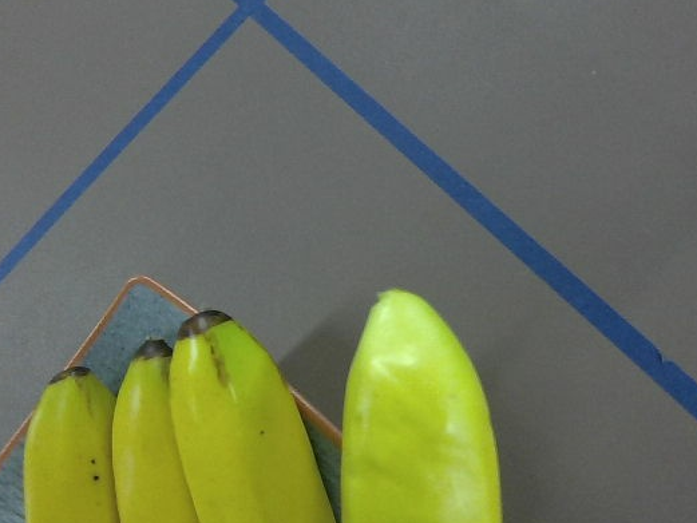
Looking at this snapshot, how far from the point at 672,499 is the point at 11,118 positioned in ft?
1.33

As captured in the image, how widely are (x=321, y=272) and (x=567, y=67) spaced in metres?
0.14

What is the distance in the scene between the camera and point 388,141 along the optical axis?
297mm

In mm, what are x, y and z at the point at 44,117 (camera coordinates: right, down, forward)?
(-181, -86, 381)

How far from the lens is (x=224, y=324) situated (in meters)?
0.21

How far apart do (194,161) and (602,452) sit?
9.52 inches

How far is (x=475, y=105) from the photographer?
287mm

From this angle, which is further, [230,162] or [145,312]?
[230,162]

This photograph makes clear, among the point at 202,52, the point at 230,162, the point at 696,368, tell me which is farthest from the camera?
the point at 202,52

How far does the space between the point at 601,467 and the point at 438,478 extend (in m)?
0.12

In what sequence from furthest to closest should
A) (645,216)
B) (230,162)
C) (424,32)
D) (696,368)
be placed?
(230,162) → (424,32) → (645,216) → (696,368)

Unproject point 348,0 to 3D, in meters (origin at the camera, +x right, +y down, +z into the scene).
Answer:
(0.000, -0.134, 0.326)

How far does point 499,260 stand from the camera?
10.43 inches

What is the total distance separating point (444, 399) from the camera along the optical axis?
14.5cm

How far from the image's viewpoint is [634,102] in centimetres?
26.2

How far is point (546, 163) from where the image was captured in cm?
26.8

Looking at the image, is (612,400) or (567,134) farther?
(567,134)

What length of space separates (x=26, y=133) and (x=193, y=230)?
0.14m

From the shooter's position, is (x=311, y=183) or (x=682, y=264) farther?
(x=311, y=183)

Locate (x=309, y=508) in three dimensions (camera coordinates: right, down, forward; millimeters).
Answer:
(-12, 79, 197)

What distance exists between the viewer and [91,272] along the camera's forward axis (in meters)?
0.34

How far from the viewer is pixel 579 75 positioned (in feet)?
0.90

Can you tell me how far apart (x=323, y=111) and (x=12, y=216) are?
19.7cm
